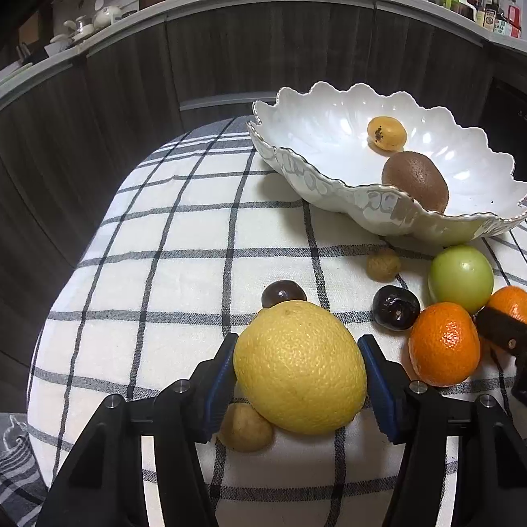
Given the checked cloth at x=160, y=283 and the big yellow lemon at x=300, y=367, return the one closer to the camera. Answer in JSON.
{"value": "big yellow lemon"}
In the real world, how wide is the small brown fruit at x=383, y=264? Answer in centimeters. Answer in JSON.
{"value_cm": 2.5}
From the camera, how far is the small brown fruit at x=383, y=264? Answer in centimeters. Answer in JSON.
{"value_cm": 15.8}
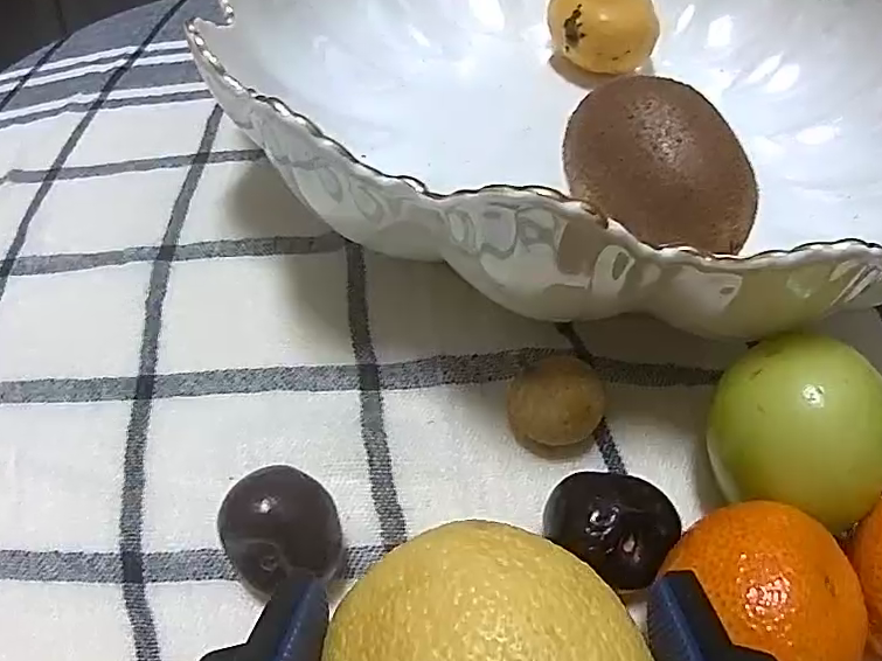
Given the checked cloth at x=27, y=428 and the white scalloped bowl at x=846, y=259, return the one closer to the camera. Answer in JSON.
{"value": "white scalloped bowl"}
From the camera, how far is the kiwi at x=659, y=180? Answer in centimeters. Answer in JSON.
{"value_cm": 18.3}
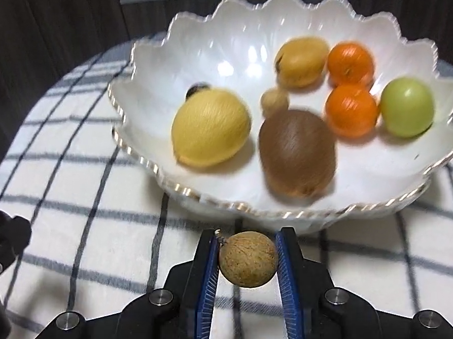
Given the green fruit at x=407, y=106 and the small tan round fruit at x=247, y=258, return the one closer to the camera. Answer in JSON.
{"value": "small tan round fruit"}
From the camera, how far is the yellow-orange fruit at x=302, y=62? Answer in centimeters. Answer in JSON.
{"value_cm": 28.1}
